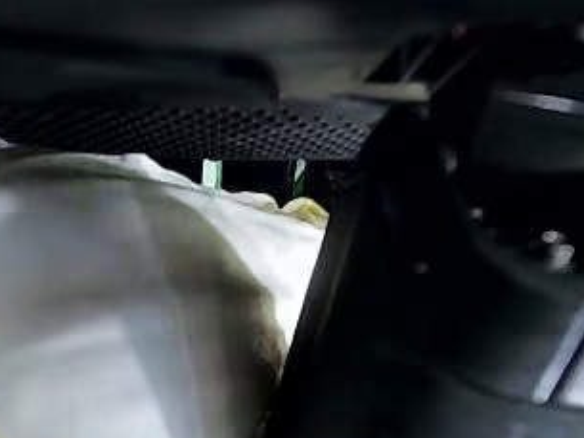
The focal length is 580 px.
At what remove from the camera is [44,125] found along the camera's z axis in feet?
0.252

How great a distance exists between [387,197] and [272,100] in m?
0.023

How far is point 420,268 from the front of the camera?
0.171ft

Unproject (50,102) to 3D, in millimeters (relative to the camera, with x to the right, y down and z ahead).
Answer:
(-27, -13, 66)

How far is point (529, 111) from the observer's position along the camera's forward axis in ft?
0.189

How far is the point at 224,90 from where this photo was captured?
0.209 ft

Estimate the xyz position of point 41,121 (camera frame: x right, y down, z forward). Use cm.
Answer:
(-3.3, -1.3, 7.7)

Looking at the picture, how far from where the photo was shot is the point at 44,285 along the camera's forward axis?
0.230ft

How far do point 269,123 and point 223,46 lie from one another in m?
0.024

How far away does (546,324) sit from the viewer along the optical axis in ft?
0.162

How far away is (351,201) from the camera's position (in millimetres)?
58

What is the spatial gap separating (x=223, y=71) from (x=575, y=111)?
0.108ft

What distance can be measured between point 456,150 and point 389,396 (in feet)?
0.077

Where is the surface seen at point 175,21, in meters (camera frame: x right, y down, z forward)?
(-0.010, -0.017, 0.054)

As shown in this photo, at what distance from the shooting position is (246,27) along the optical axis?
5.7 cm

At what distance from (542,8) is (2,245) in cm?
6.2

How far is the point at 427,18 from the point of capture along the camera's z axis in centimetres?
5.7
